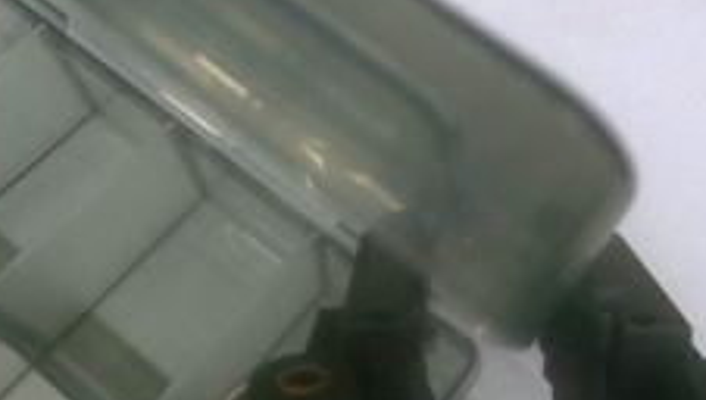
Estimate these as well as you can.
Point (151, 342) lies at roughly 20 centimetres from the camera.
Of the two, point (198, 251) and point (404, 376), the farther is point (198, 251).
The range from the camera to point (67, 89) is 21 centimetres.
Relative to the camera, point (51, 179) sits at a depth of 22 centimetres.
Point (488, 10) and point (676, 245) are 11 centimetres apart.
From the viewpoint of this photo, point (488, 10) is 25 centimetres away.
The distance from point (151, 342) to point (51, 179) is 6 centimetres.
Point (676, 245) appears at a camera distance of 21 centimetres.
